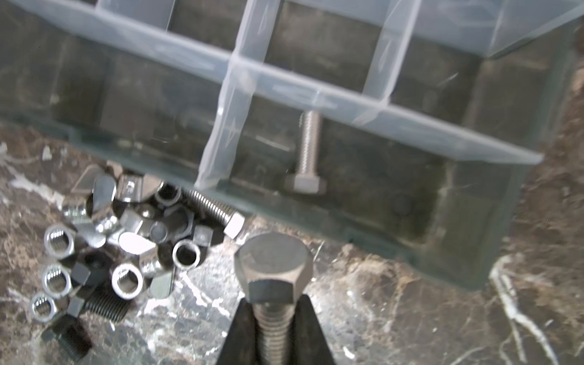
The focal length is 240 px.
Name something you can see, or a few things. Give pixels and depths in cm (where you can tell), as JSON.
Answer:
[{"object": "silver hex-headed screw", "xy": [273, 285]}, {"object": "translucent divider", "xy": [226, 123], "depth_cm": 12.7}, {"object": "organizer box", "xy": [378, 233]}, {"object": "marble table", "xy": [416, 330], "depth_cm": 18.0}]

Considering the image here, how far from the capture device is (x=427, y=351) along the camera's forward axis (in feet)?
0.592

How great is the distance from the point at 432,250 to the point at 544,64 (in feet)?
0.362

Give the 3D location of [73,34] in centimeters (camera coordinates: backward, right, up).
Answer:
(-16.5, -16.3, 10.3)

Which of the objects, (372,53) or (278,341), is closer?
(278,341)

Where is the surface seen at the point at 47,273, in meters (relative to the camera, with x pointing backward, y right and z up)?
(-0.167, -0.179, -0.062)

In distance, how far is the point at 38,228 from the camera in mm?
177

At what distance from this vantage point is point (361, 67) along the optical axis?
16.6 cm

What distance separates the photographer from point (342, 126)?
169mm

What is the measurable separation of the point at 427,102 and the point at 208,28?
6.25 inches

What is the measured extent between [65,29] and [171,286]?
7.52 inches

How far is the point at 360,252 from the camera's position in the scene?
176 millimetres

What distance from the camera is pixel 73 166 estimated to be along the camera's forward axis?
6.85 inches

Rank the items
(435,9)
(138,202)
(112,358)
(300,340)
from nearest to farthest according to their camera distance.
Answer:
(300,340)
(435,9)
(138,202)
(112,358)

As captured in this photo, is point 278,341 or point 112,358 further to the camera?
point 112,358

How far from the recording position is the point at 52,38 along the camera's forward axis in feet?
0.549

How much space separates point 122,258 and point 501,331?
27.5 cm

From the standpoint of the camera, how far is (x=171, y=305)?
180 mm
